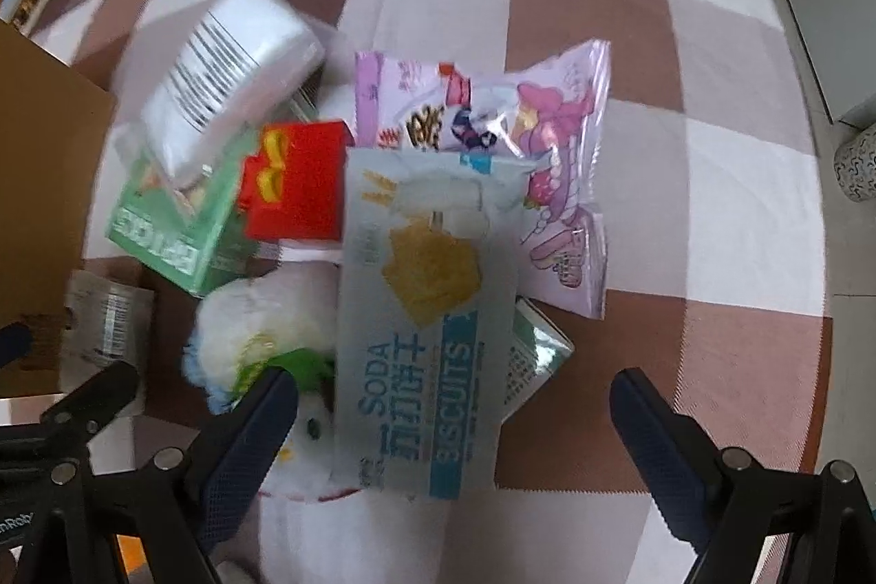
If a robot sorting these two by position mixed up its rule and ordered them right-to-left instead of left-to-right, which comes first, the biscuit packet at (417,312) or the plush toy? the biscuit packet
If a reach ended at the biscuit packet at (417,312) instead of the plush toy, which way must the arm go to fix it, right or left? left
